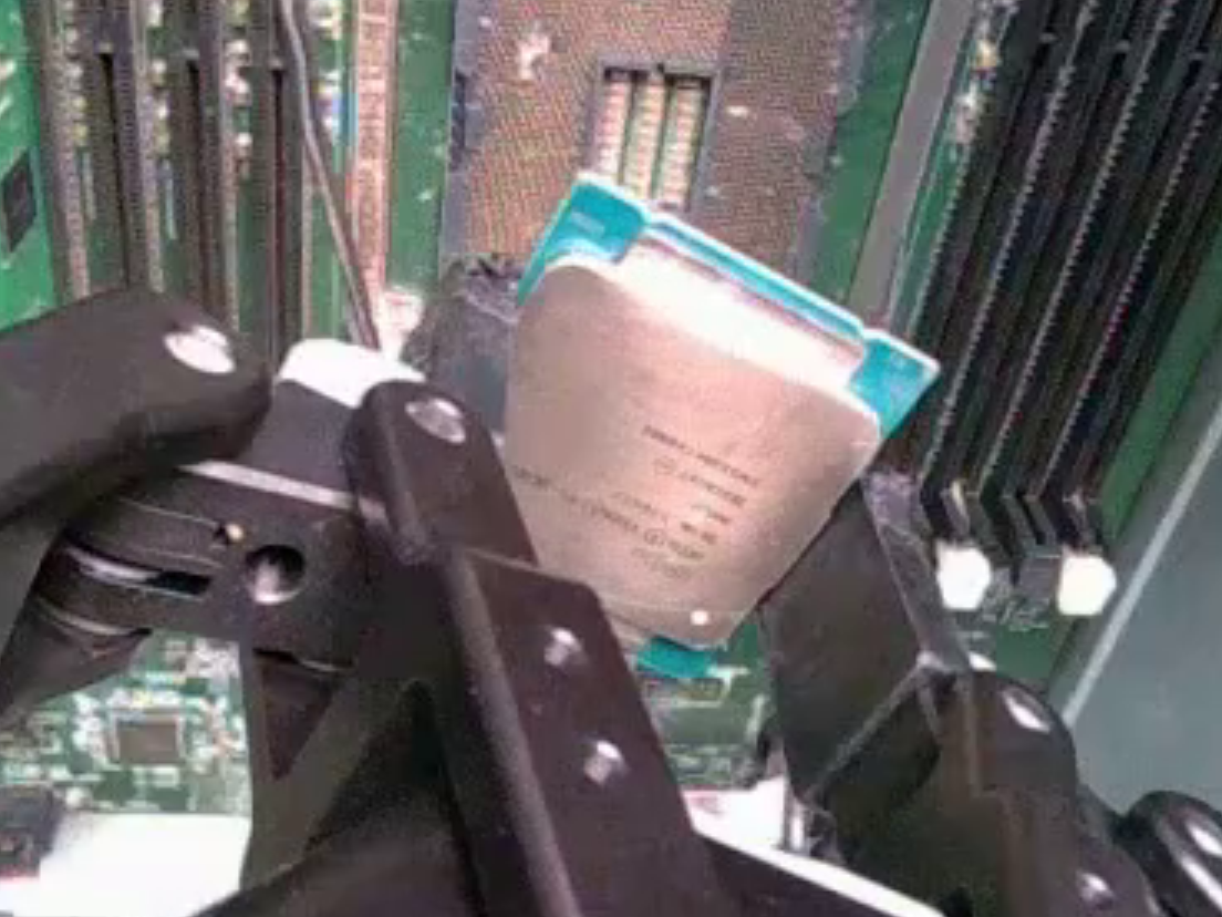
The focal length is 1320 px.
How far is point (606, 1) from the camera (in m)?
0.163
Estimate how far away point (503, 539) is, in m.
0.099
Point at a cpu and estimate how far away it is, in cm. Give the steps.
Pixel: (689, 433)
Edge pixels: (511, 357), (819, 529)
Size in pixels = √((819 - 511)² + (529 - 357)²) = 353 px
Physical size ≈ 4.1 cm
Distance = focal length · physical size / size in pixels = 1320 · 4.1 / 353 = 15.3 cm
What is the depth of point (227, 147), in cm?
16.7
